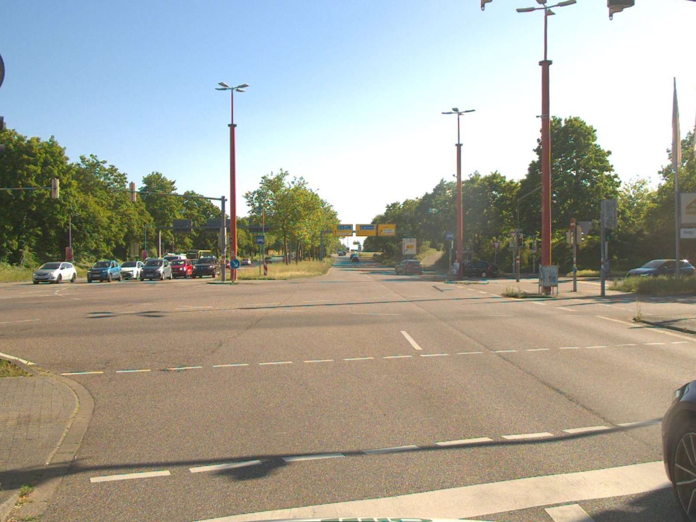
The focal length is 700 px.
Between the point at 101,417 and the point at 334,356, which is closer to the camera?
the point at 101,417

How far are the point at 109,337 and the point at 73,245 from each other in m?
64.4

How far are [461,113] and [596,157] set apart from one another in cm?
1912

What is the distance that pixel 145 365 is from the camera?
10.4 metres

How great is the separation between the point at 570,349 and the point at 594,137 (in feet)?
195

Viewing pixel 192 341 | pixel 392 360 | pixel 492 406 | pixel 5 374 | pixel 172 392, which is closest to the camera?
pixel 492 406

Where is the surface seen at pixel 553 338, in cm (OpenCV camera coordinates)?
(411, 148, 1416)

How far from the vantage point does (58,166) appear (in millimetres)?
64758

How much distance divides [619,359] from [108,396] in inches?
310

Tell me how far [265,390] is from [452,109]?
48250 millimetres

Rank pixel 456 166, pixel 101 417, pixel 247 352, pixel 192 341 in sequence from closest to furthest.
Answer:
1. pixel 101 417
2. pixel 247 352
3. pixel 192 341
4. pixel 456 166

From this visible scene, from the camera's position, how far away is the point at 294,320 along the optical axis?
17.7 meters

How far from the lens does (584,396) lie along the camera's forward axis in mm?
8232

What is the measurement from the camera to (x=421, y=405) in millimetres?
7619

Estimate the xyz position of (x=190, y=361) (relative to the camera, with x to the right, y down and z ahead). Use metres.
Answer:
(-2.42, 1.48, 10.81)

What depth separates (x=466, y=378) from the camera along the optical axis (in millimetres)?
9514

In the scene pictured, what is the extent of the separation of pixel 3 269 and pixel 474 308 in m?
54.5

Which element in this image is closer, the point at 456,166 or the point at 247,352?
the point at 247,352

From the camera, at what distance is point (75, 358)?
11064 mm

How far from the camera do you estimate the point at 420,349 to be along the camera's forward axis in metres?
12.4

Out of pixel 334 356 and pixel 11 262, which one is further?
pixel 11 262

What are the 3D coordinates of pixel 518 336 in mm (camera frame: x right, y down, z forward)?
(3519, 1489, 14562)

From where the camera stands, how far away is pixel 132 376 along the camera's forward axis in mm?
9452
